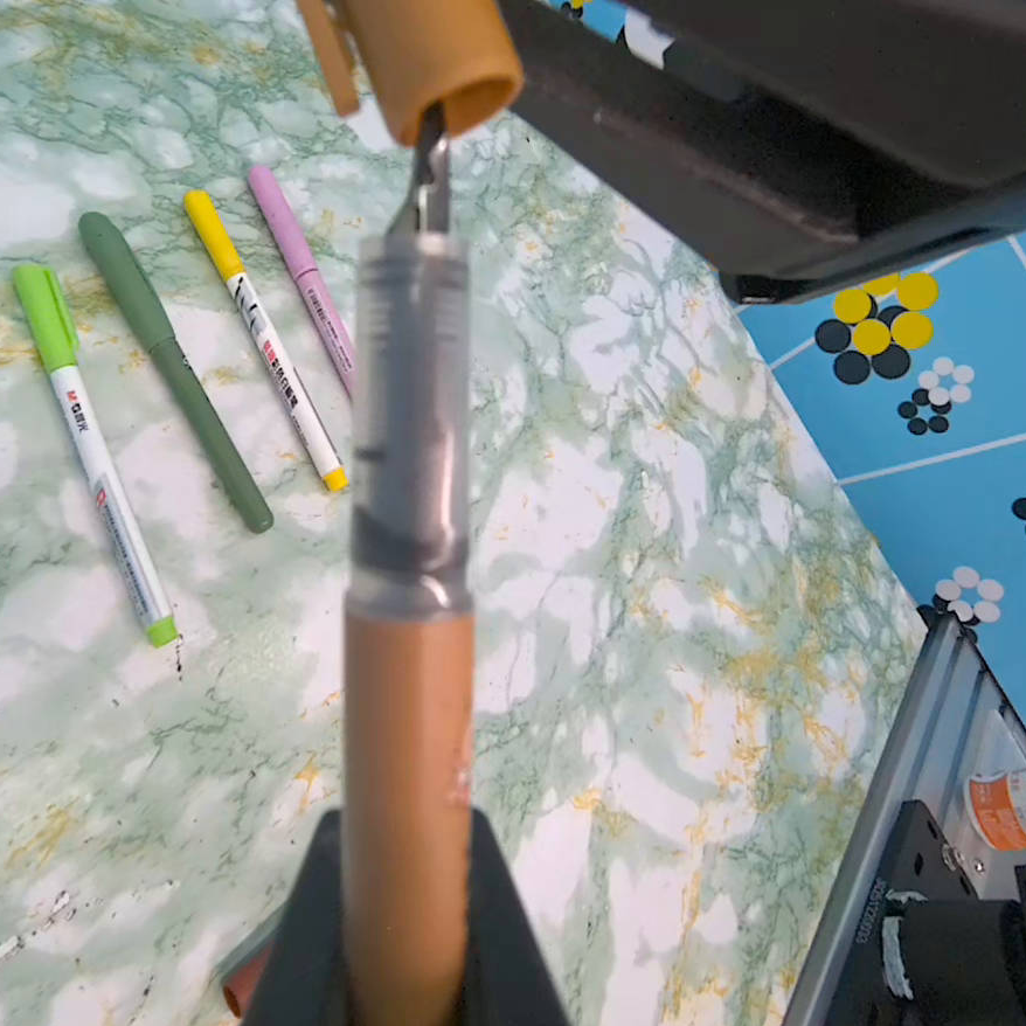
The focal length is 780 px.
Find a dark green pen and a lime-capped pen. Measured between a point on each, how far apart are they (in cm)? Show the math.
Dark green pen: at (104, 241), depth ≈ 31.3 cm
Lime-capped pen: at (41, 295), depth ≈ 28.9 cm
Offset in the image plane ≈ 2.7 cm
Depth offset = 31.3 − 28.9 = 2.4 cm
Total distance = √(offset in the image plane² + depth offset²) = √(2.7² + 2.4²) = 3.6 cm
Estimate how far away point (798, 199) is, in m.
0.095
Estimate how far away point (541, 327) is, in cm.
48.3
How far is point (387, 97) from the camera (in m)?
0.070
